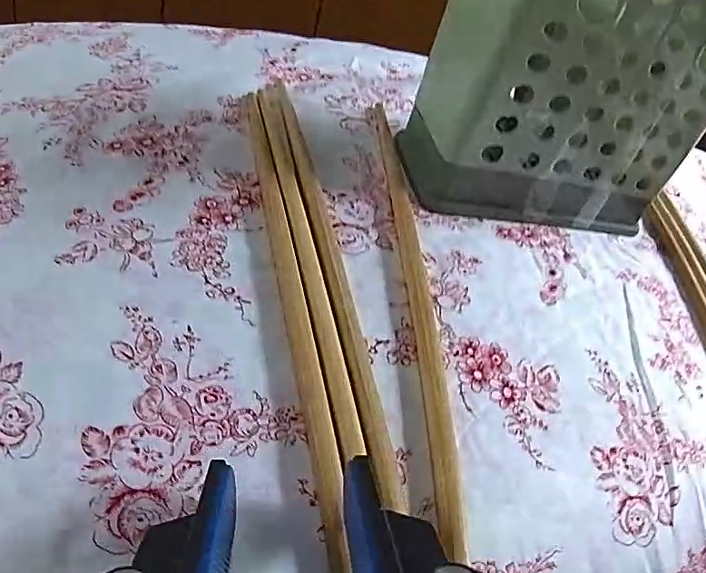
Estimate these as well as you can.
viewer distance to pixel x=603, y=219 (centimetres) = 24.9
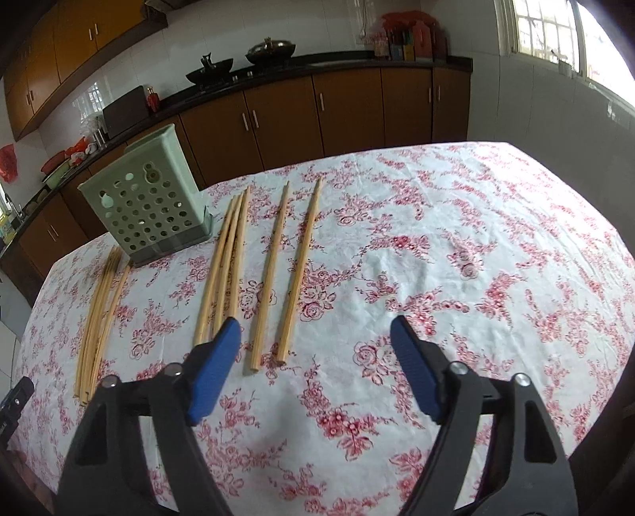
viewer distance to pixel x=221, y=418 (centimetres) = 13.6
